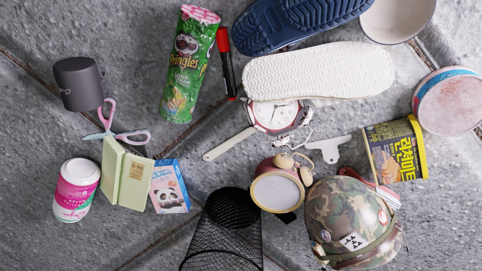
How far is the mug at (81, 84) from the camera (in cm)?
70.2
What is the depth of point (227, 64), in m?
0.66
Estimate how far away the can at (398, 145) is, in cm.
71.2
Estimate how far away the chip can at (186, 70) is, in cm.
65.6
